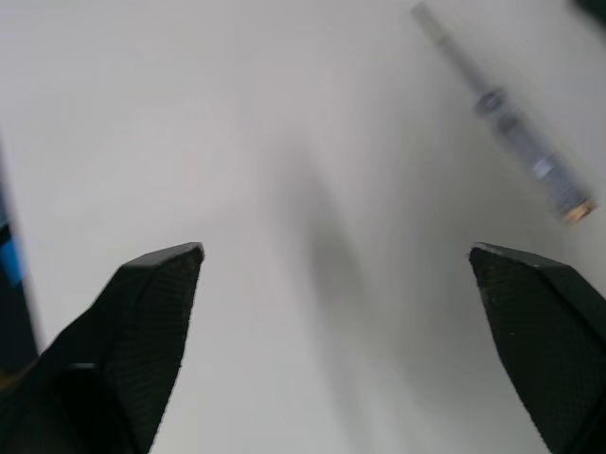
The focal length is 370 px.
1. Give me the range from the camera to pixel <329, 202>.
17.8 centimeters
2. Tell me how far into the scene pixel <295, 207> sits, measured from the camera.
18.0 centimeters
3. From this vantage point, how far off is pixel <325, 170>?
18.2 centimeters
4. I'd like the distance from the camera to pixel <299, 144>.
18.6 centimeters
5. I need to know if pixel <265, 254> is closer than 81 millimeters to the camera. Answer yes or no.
no
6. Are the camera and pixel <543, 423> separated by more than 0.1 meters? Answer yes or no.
no
